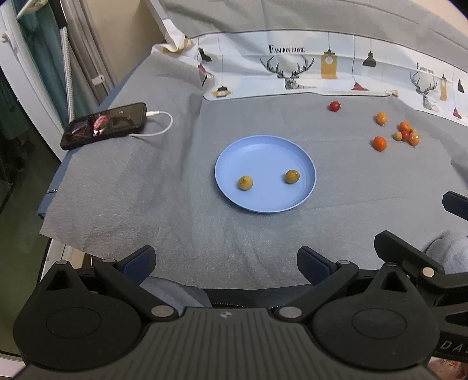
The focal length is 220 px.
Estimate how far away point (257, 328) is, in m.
0.053
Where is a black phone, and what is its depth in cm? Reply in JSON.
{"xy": [119, 122], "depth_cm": 31.3}
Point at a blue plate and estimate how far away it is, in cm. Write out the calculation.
Location: (263, 157)
Edges: (214, 174), (315, 174)
Size in the image = 315 - 214 = 101 px
Physical size: about 19.7 cm
Distance from the camera = focal length * physical size / size in the image = 220 * 19.7 / 101 = 42.9 cm
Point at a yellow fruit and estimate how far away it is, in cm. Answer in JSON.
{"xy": [246, 182], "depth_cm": 40.0}
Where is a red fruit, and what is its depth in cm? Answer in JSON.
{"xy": [335, 106], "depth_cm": 52.8}
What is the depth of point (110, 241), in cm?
23.5
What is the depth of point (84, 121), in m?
0.317
